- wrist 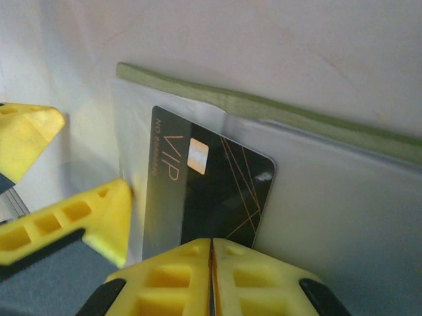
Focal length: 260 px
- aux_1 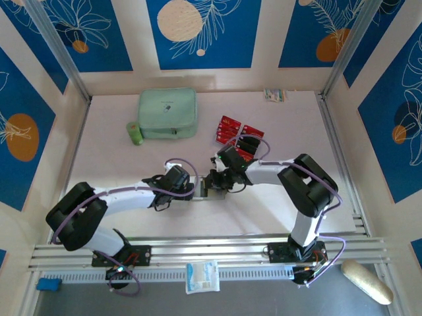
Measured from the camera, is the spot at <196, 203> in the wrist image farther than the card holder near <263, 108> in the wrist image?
yes
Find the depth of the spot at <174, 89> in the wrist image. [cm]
10.7cm
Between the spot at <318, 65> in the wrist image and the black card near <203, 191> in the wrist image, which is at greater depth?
the black card near <203, 191> in the wrist image
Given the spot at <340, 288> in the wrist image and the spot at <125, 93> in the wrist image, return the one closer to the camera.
the spot at <340, 288> in the wrist image
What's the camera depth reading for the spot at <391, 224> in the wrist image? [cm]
6.3cm
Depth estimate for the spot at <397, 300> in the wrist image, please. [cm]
6.6cm
